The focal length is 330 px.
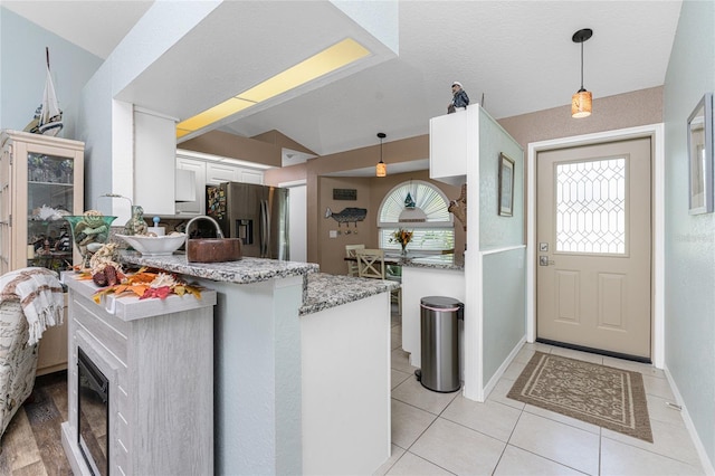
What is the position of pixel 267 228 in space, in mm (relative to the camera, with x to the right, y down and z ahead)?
(-1240, -131, 4527)

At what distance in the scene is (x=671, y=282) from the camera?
2566mm

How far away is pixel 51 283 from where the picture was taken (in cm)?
206

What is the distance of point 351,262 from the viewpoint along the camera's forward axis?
524 cm

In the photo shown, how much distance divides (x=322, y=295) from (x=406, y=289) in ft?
5.77

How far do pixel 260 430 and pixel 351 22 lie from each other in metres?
1.56

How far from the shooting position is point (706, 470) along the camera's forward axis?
1659 millimetres

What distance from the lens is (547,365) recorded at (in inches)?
117

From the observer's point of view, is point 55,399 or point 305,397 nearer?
point 305,397

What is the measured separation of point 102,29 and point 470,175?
367 cm

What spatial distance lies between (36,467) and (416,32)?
387 centimetres

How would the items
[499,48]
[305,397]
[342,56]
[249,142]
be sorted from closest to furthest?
1. [305,397]
2. [342,56]
3. [499,48]
4. [249,142]

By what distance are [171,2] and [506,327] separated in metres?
3.20

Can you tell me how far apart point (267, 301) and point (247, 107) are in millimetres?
1681

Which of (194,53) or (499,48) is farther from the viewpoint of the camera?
(499,48)

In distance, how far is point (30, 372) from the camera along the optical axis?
7.30 ft

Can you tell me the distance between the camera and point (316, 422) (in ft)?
4.42

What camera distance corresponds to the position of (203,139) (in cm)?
408

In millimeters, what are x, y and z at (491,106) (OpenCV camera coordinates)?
(1450, -1426, 3566)

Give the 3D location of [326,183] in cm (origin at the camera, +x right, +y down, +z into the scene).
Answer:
(-54, -96, 581)

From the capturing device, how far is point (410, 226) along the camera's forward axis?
230 inches

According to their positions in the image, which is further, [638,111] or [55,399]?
[638,111]

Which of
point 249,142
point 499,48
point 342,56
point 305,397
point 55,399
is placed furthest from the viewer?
point 249,142
